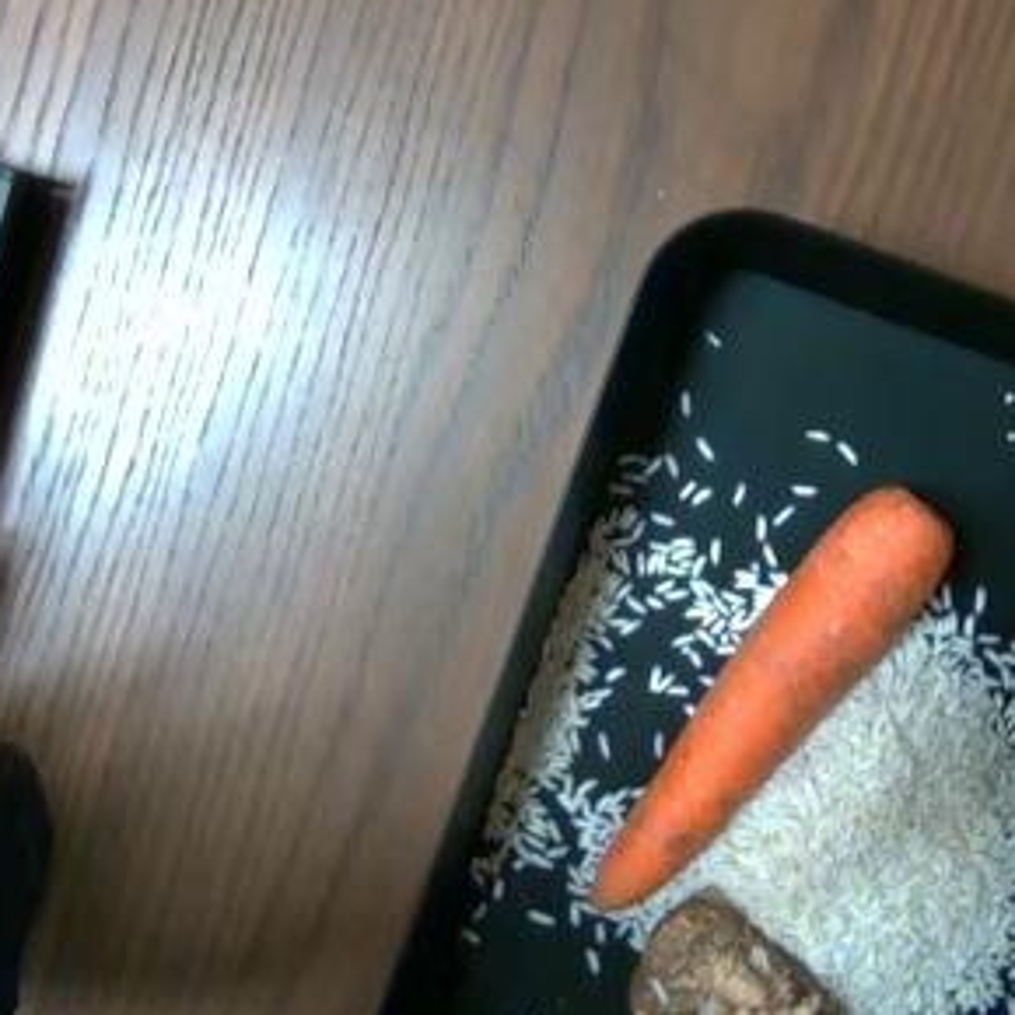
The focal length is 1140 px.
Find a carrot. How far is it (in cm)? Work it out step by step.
Position in the image: (848, 603)
Edge pixels: (599, 907), (924, 509)
Span in pixels = √((924 − 599)² + (907 − 509)²) = 514 px
Actual span ≈ 13.6 cm
Depth = focal length × actual span / span in pixels = 1140 × 13.6 / 514 = 30.2 cm
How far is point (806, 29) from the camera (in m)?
0.30
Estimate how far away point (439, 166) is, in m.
0.30
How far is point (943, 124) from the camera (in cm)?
29.7
